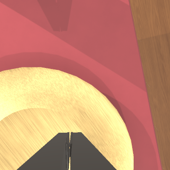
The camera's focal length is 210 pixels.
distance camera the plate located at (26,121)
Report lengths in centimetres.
About 26.3 cm.
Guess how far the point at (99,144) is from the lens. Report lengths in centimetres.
About 26.7 cm.
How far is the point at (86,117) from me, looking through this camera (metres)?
About 0.262 m.
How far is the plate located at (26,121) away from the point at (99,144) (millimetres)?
About 99 mm.
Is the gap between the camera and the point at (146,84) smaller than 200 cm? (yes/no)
Yes.
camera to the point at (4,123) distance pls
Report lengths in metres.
About 0.261 m.
